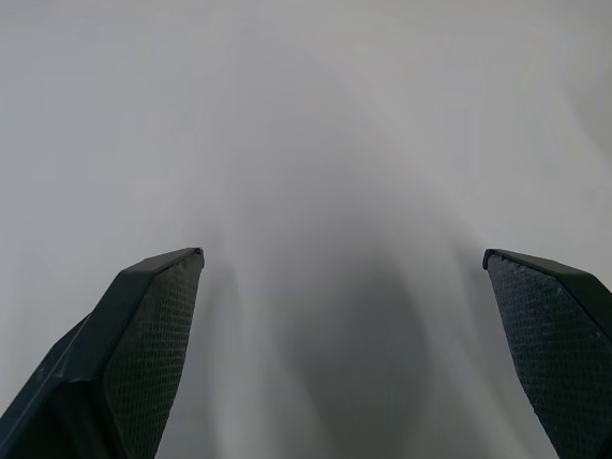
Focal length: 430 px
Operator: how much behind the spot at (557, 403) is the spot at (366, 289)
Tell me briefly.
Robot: My estimate is 4.6 cm.
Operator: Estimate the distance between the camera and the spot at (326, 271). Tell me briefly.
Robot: Close to 12.0 cm.
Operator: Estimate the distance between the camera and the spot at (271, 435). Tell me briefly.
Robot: Somewhere near 9.5 cm.
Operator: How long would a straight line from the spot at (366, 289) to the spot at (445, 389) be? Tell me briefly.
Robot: 3.2 cm
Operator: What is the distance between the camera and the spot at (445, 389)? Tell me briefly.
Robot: I'd estimate 10.0 cm.
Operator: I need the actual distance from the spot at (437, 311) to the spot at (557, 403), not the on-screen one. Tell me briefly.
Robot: My estimate is 4.2 cm.
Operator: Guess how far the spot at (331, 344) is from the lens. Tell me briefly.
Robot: It's about 10.8 cm away.
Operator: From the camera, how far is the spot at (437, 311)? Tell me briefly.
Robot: Close to 11.2 cm.
